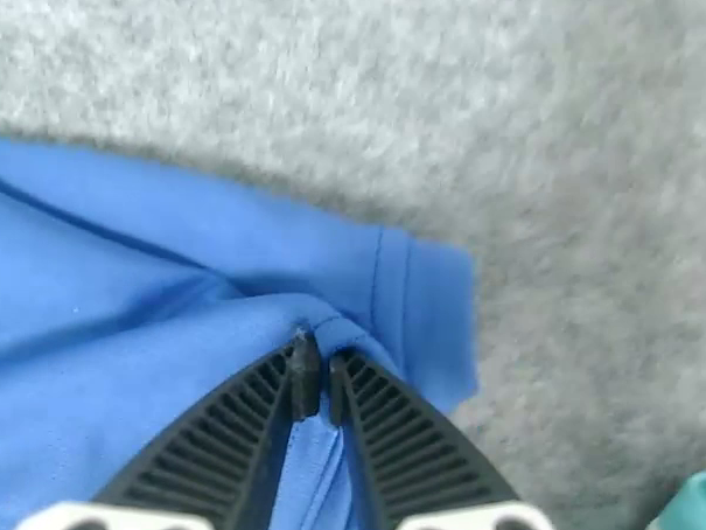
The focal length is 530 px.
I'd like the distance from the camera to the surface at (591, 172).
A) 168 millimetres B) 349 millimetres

A

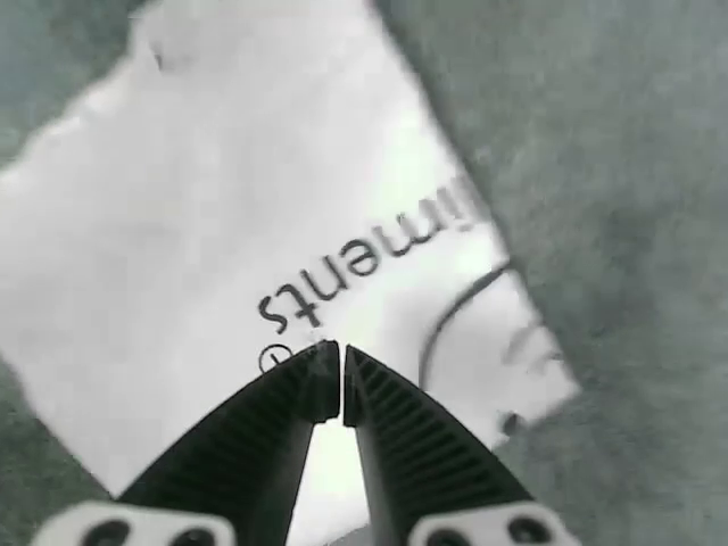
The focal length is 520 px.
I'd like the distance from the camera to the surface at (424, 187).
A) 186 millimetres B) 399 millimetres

A

